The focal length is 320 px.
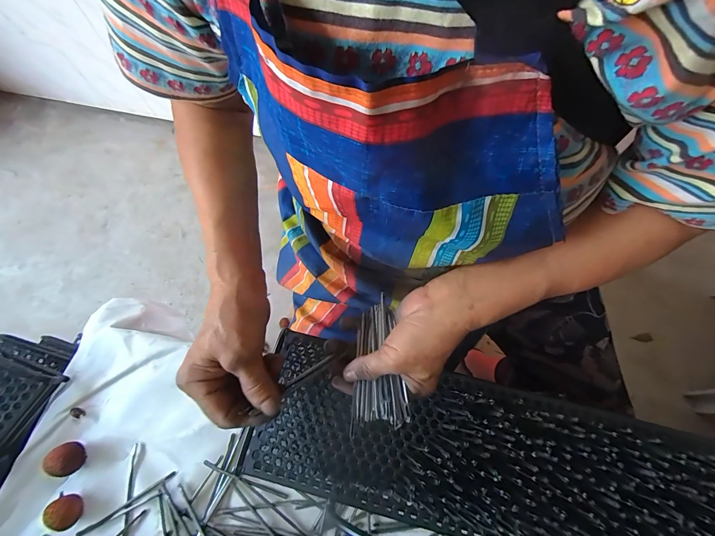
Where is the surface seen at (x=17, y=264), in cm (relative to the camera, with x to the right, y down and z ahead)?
(-121.6, -1.4, 114.8)

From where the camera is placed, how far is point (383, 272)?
0.360m

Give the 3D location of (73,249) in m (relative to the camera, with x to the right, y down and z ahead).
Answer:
(-1.011, -0.066, 1.144)

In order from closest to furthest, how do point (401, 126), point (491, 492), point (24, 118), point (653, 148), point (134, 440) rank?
point (401, 126), point (653, 148), point (491, 492), point (134, 440), point (24, 118)

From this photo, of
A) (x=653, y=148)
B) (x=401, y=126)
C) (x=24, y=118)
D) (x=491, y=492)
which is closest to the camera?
(x=401, y=126)

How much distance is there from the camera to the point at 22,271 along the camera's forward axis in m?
1.139

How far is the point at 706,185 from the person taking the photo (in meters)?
0.209

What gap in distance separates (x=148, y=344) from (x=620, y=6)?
539 millimetres

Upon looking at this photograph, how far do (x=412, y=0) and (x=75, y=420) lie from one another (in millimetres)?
559

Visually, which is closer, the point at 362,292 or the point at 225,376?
the point at 225,376

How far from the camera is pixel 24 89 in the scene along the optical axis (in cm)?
128.9

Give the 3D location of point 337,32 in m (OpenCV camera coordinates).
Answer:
(-0.010, -0.115, 0.157)

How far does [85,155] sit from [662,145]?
1.655 meters

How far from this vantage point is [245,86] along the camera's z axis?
222 millimetres

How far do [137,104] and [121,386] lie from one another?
1.400 m

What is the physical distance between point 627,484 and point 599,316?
224 mm

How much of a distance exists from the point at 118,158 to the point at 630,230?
5.076ft

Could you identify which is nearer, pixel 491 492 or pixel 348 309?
pixel 491 492

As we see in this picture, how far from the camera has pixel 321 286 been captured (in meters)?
0.453

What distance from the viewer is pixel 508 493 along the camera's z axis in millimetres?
273

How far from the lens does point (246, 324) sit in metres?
0.254

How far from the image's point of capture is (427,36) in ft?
0.499
